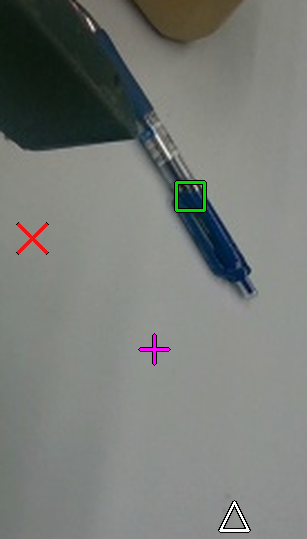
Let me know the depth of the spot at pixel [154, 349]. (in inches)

7.8 inches

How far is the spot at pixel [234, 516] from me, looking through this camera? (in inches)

7.8 inches

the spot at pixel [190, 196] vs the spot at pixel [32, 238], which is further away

the spot at pixel [190, 196]

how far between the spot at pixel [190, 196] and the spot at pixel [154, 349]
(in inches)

2.8 inches

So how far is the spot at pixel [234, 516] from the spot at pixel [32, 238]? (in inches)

5.7 inches

